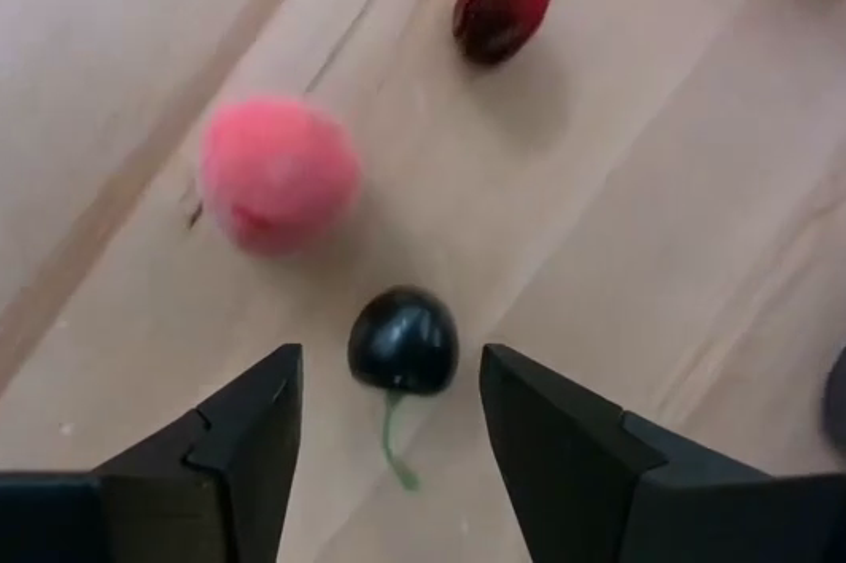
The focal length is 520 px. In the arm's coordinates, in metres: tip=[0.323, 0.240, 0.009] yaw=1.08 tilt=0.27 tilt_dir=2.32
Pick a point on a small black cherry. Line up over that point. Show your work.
Small black cherry: pixel (403, 341)
Where the gripper would land: (400, 368)
Gap right in the picture ≈ 0.000 m
Gap up in the picture ≈ 0.006 m
Picture right, in the arm's axes = (cos(yaw), sin(yaw)) = (cos(1.08), sin(1.08)) = (0.471, 0.882)
Picture up, in the arm's axes = (-sin(yaw), cos(yaw)) = (-0.882, 0.471)
Move = gap right · picture right + gap up · picture up = 0.000 · (0.471, 0.882) + 0.006 · (-0.882, 0.471) = (-0.005, 0.003) m
New position = tip + move = (0.323, 0.240) + (-0.005, 0.003) = (0.318, 0.243) m
Distance to move = √((-0.005)² + 0.003²) = 0.006 m
Lined up already (within 0.02 m)? 0.006 < 0.02, so yes
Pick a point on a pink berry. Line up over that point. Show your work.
Pink berry: pixel (279, 170)
Where the gripper would land: (400, 368)
Gap right in the picture ≈ -0.024 m
Gap up in the picture ≈ 0.041 m
Picture right, in the arm's axes = (cos(yaw), sin(yaw)) = (cos(1.08), sin(1.08)) = (0.471, 0.882)
Picture up, in the arm's axes = (-sin(yaw), cos(yaw)) = (-0.882, 0.471)
Move = gap right · picture right + gap up · picture up = -0.024 · (0.471, 0.882) + 0.041 · (-0.882, 0.471) = (-0.047, -0.002) m
New position = tip + move = (0.323, 0.240) + (-0.047, -0.002) = (0.276, 0.238) m
Distance to move = √((-0.047)² + (-0.002)²) = 0.047 m
Lined up already (within 0.02 m)? 0.047 ≥ 0.02, so no
